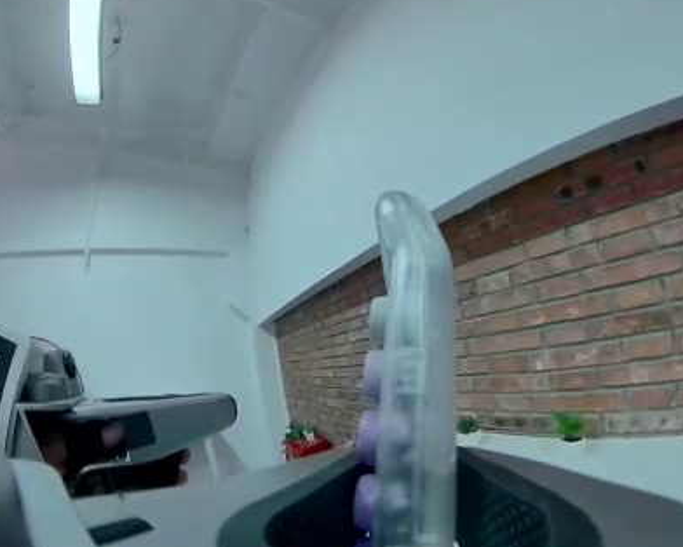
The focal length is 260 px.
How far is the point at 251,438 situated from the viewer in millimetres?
2009

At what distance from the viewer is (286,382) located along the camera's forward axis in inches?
83.13

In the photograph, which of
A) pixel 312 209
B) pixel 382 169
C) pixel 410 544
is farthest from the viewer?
pixel 312 209

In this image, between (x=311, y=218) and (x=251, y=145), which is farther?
(x=251, y=145)

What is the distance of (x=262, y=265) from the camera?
210.7 centimetres

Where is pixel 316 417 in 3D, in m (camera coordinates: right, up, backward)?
(-0.204, -0.939, -1.616)

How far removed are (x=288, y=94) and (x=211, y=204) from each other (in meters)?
1.184

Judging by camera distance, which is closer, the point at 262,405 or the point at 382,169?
the point at 382,169

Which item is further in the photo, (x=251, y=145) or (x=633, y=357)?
(x=251, y=145)

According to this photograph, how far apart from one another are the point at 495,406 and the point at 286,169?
1.768 meters

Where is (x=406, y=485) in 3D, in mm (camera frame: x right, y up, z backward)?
(18, -67, -65)

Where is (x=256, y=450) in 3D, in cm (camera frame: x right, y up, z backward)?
(-80.4, -146.7, -199.0)

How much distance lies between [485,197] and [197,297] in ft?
7.474

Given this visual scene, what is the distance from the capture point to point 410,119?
0.789 meters

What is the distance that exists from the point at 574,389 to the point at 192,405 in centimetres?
71.3

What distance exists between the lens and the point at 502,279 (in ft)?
2.062

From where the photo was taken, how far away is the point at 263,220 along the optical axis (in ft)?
6.966

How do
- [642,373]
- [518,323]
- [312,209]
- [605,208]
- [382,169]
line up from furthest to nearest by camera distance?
[312,209] > [382,169] > [518,323] > [605,208] > [642,373]

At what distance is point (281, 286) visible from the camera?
171.6 cm

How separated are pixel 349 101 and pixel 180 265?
1.883 m

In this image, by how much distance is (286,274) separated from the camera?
163.8cm

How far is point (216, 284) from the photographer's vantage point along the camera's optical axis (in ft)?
7.627

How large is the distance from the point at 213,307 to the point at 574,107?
8.241 ft
